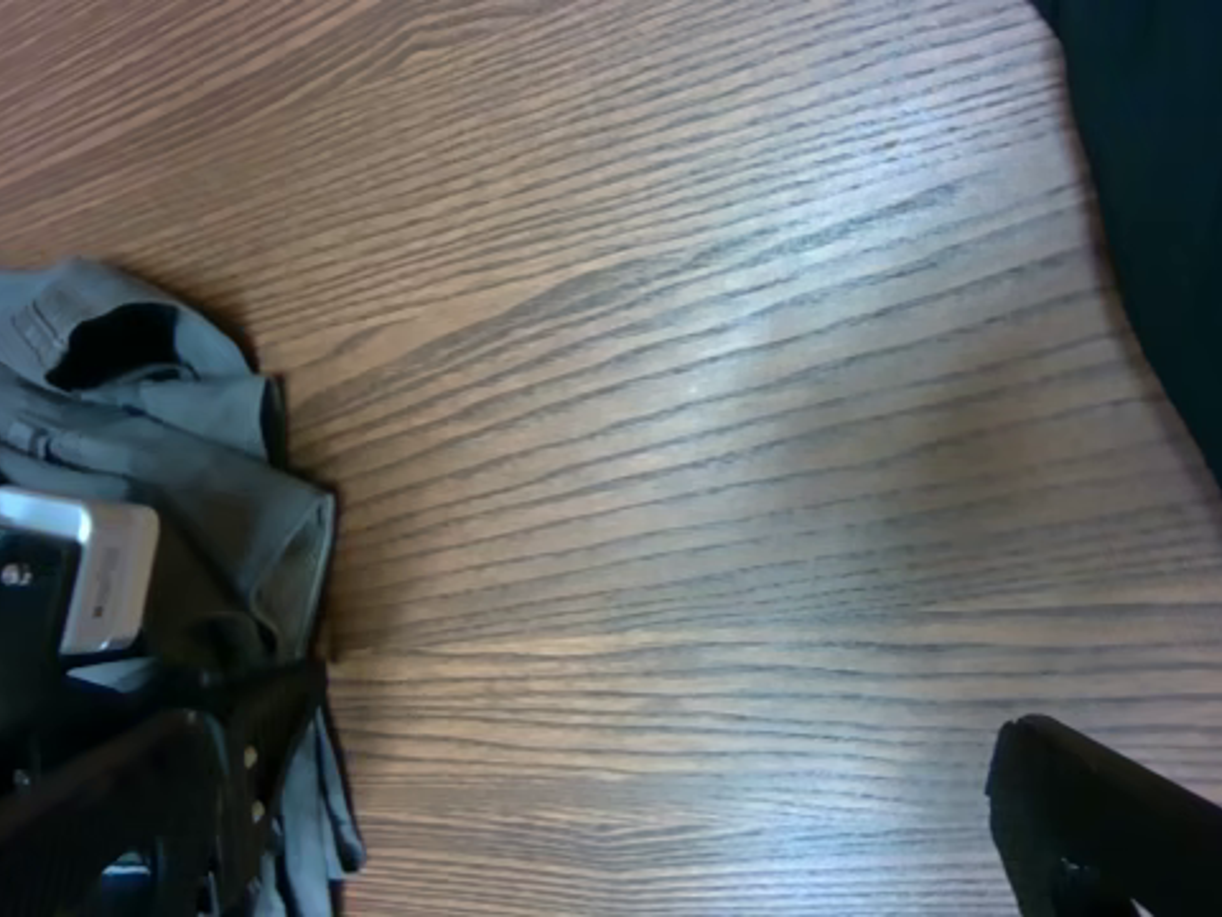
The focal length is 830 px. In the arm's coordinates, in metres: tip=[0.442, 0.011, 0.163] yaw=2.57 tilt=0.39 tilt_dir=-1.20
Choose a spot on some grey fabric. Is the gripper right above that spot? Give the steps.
Grey fabric: pixel (42, 380)
Going straight down, the gripper lands at: (780, 462)
Offset right in the picture ≈ -0.273 m
Offset up in the picture ≈ 0.017 m
Picture right, in the arm's axes = (cos(yaw), sin(yaw)) = (cos(2.57), sin(2.57)) = (-0.841, 0.541)
Picture up, in the arm's axes = (-sin(yaw), cos(yaw)) = (-0.541, -0.841)
Move = offset right × picture right + offset up × picture up = -0.273 × (-0.841, 0.541) + 0.017 × (-0.541, -0.841) = (0.220, -0.162) m
New position = tip + move = (0.442, 0.011) + (0.220, -0.162) = (0.662, -0.151) m
Length of the move = √(0.220² + (-0.162)²) = 0.273 m
Lined up (within 0.02 m)? 0.273 ≥ 0.02, so no
